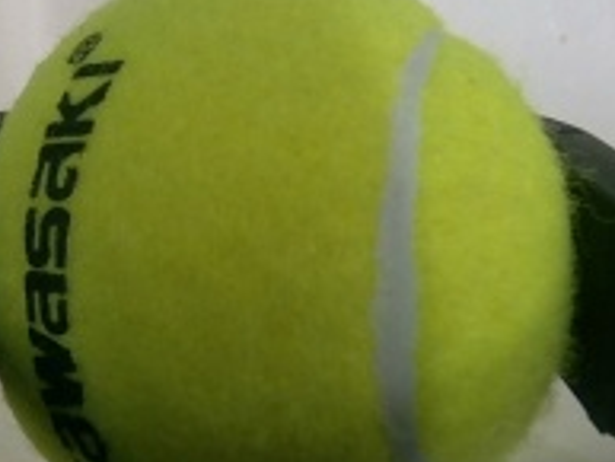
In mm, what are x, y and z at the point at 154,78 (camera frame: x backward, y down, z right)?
(-65, -15, -15)

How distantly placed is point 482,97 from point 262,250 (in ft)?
0.09

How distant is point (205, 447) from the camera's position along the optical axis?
0.06 metres

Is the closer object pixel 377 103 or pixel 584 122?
pixel 377 103

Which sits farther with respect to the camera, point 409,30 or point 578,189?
point 578,189

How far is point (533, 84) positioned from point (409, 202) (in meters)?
0.20

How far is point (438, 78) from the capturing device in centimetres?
6.9

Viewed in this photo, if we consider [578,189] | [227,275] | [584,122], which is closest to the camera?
[227,275]

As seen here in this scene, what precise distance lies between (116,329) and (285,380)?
0.052 feet

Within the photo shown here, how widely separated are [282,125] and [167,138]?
1.1 centimetres

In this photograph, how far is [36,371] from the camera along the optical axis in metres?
0.07

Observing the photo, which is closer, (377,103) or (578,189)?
(377,103)

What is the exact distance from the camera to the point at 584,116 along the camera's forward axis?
253 mm

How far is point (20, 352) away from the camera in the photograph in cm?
6.8

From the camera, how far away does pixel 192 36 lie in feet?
0.22

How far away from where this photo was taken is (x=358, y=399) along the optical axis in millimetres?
63

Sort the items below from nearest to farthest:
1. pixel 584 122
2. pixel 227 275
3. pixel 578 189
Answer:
pixel 227 275 < pixel 578 189 < pixel 584 122

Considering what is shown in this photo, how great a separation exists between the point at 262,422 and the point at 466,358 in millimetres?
20

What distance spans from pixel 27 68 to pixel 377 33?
19.3 centimetres

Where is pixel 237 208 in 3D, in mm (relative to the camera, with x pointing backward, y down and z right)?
(-61, -2, -6)

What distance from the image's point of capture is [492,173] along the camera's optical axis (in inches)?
2.74

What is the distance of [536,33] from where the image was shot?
25.2cm

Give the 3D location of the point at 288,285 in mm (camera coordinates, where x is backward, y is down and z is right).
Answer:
(-61, 5, -2)
